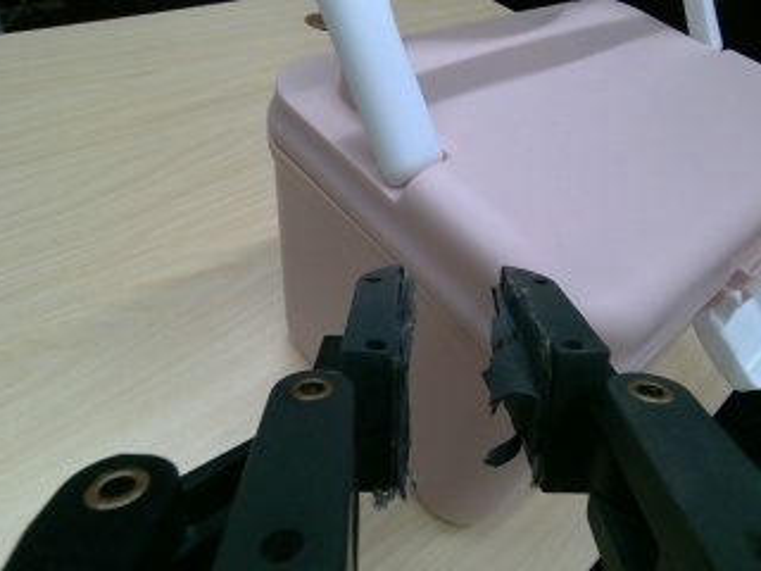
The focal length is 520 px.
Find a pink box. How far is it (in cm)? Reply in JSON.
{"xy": [640, 153], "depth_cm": 17.9}
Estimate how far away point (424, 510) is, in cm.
23.4
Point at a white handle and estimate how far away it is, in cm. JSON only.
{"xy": [365, 36], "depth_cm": 14.1}
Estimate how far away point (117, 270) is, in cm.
29.7
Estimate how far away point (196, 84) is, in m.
0.442
